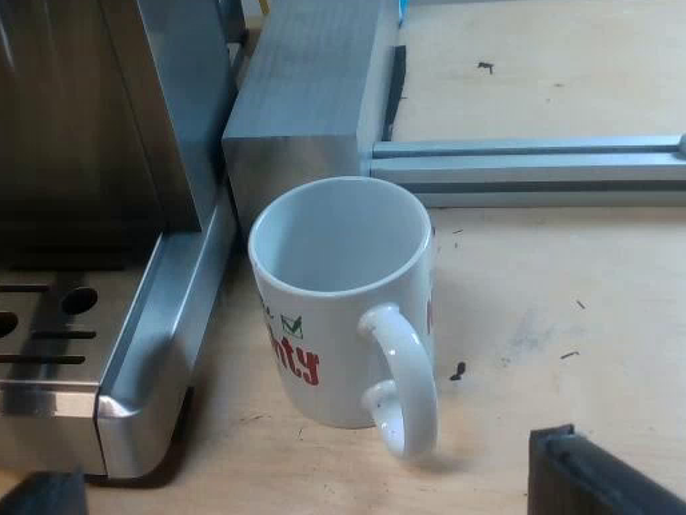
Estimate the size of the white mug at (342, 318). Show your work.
Actual size ≈ 12.1 cm
Opposite edges: (339, 177), (345, 427)
Apparent size = √((345 - 339)² + (427 - 177)²) = 250 px
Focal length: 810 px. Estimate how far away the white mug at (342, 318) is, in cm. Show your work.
Depth = focal length × actual size / apparent size = 810 × 12.1 / 250 = 39.2 cm
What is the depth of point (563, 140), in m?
0.49
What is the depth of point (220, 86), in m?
0.47
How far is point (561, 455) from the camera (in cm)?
10.2
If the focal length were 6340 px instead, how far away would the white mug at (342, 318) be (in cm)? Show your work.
Depth = focal length × actual size / apparent size = 6340 × 12.1 / 250 = 306.9 cm
